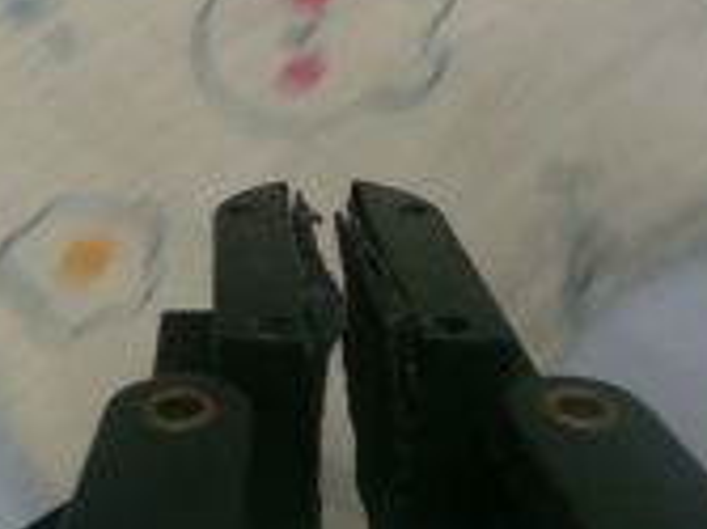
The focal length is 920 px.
Report the depth value at point column 374, row 78. No need to be exact. Write numbers in words. -> Eighteen centimetres.
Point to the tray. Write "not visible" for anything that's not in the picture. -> not visible
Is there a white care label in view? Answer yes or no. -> No.
In three-dimensional space, how far apart are the cloth seen at column 298, row 19 and point column 531, row 175? No need to be exact. Write numbers in words. Write "not visible" for anything that's not in the picture. -> Six centimetres.
Between point column 696, row 44 and point column 162, row 438, how far is it? No need to be exact. Write numbers in words. -> Fifteen centimetres.
